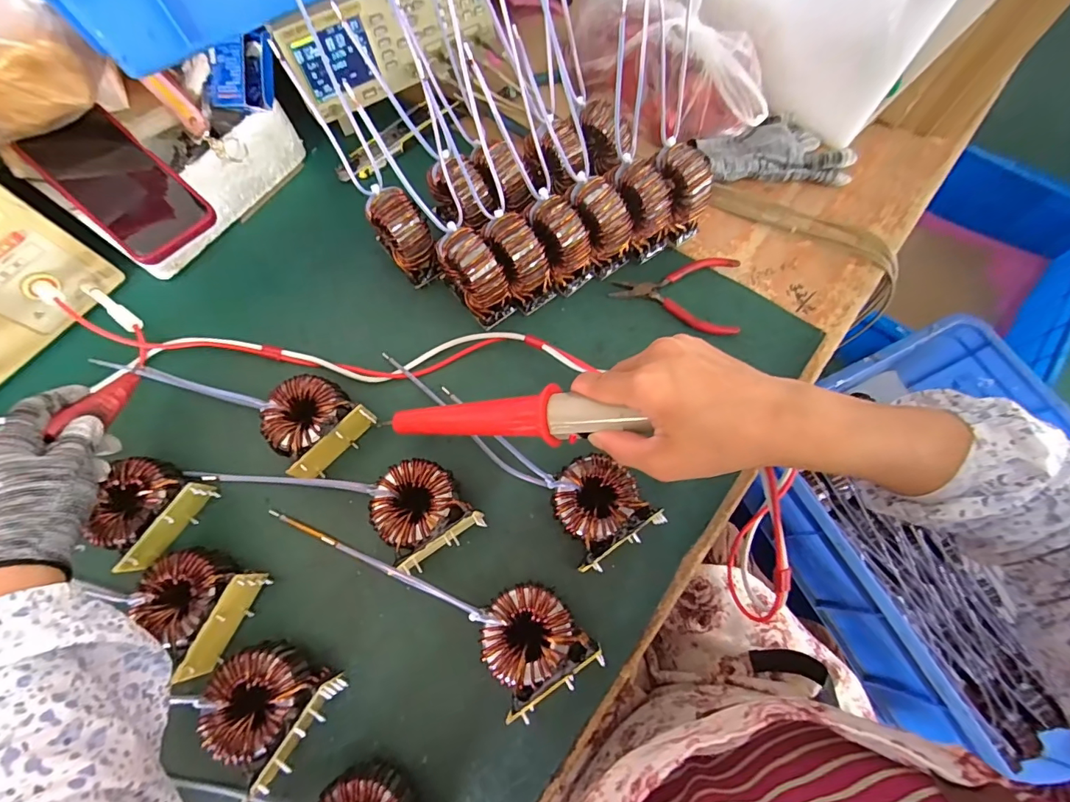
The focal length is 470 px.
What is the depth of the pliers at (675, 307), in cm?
45.3
